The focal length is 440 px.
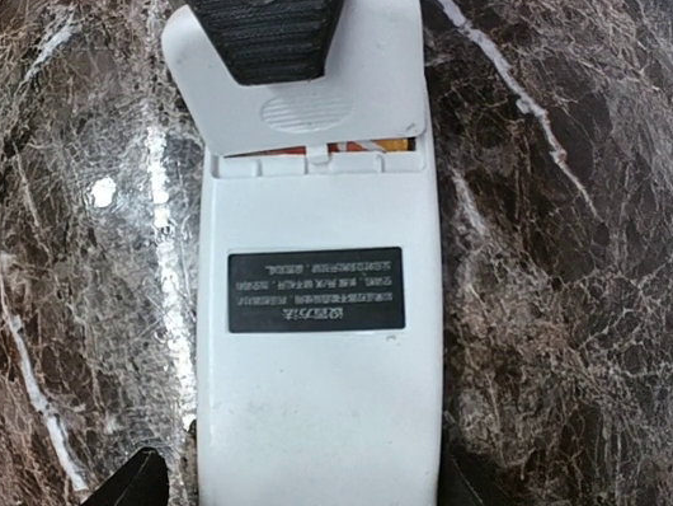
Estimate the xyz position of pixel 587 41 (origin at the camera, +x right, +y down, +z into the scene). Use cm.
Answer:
(8.4, -6.9, 11.6)

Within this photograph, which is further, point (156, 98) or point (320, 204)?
point (156, 98)

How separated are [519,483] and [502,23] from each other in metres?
0.133

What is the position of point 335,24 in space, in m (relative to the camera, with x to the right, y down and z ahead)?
(0.000, -0.037, 0.064)

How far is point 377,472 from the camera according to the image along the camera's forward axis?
83 mm

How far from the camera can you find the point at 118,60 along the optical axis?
12.2 cm

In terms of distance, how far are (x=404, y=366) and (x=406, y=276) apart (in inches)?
0.73

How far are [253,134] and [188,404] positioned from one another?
69 millimetres

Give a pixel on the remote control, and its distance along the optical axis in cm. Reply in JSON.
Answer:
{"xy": [318, 430], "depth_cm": 8.4}

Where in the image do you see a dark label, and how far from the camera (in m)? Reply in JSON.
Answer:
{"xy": [314, 291], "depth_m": 0.089}

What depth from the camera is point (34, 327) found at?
4.27 inches

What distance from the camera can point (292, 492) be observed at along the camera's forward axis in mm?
82

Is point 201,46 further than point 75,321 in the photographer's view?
No

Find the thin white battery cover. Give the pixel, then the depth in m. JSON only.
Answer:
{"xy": [304, 112], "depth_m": 0.084}

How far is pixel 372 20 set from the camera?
68 mm

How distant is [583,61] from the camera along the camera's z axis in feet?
0.377

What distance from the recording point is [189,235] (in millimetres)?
111

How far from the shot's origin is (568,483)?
0.096 metres

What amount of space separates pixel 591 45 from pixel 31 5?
21.5cm
